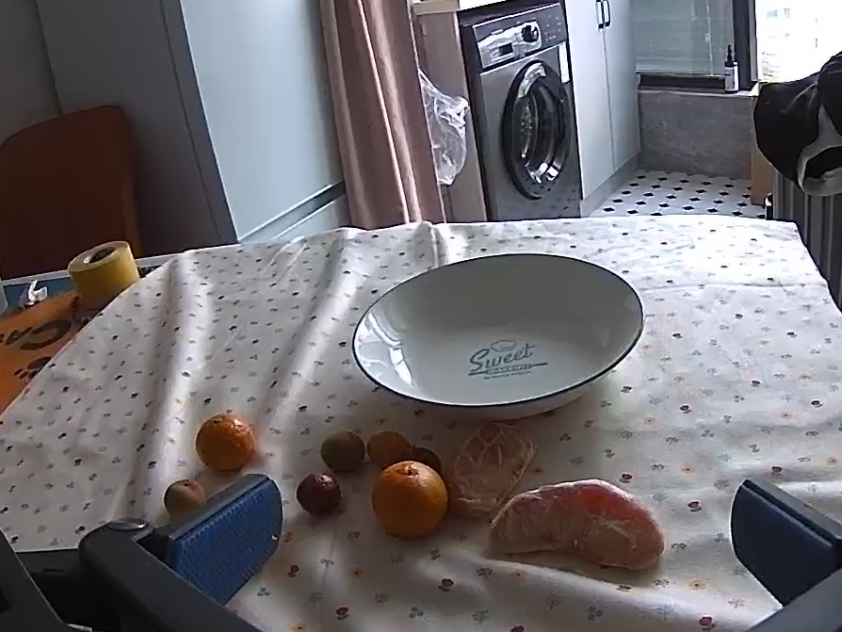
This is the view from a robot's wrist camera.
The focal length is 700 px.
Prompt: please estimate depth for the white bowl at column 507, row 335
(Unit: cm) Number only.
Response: 51.1

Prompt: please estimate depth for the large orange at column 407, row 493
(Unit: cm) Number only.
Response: 34.5

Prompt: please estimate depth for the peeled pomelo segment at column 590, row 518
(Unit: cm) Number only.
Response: 33.5

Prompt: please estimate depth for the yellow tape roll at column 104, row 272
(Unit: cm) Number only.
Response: 66.2

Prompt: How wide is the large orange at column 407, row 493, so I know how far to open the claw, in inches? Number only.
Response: 1.6

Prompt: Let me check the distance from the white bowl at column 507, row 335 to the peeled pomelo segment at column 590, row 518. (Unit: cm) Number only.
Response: 20.0

